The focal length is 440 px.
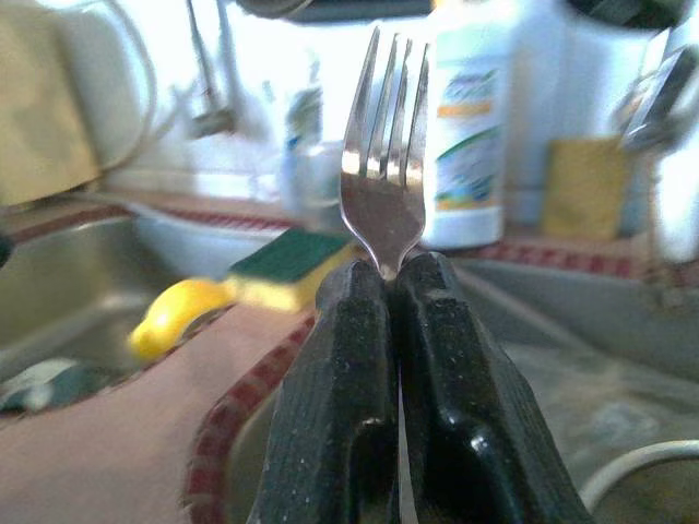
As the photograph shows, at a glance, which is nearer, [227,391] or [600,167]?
[227,391]

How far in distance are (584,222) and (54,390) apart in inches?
19.46

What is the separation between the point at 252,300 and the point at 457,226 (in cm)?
18.3

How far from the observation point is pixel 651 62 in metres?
0.34

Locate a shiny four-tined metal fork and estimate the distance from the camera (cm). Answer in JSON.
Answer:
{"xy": [382, 164], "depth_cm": 11.8}

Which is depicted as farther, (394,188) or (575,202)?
(575,202)

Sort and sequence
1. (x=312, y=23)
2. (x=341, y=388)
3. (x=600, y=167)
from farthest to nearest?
(x=312, y=23) > (x=600, y=167) > (x=341, y=388)

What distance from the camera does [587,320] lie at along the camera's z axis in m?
0.36

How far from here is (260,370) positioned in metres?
0.26

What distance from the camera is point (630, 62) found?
351 mm

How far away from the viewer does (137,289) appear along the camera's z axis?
2.071 ft

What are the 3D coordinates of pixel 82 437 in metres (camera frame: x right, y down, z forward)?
(-0.135, 0.091, 0.221)

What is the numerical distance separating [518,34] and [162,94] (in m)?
0.46

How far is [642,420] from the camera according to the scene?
0.31 m

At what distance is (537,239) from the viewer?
39.5cm

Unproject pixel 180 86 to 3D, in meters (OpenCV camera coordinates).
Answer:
(-0.223, -0.225, 0.580)

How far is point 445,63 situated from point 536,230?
17.7 cm

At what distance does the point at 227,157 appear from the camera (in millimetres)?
592
